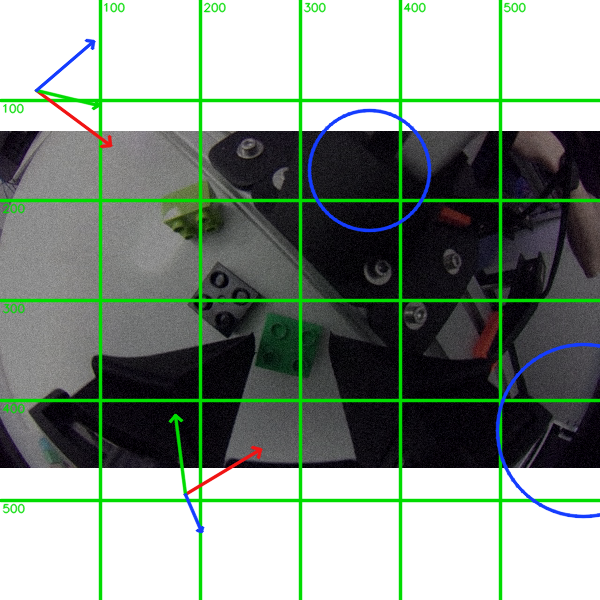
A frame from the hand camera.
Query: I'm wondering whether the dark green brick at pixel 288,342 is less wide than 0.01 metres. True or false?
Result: False.
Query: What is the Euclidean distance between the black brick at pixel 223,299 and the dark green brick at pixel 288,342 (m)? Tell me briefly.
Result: I get 0.043 metres.
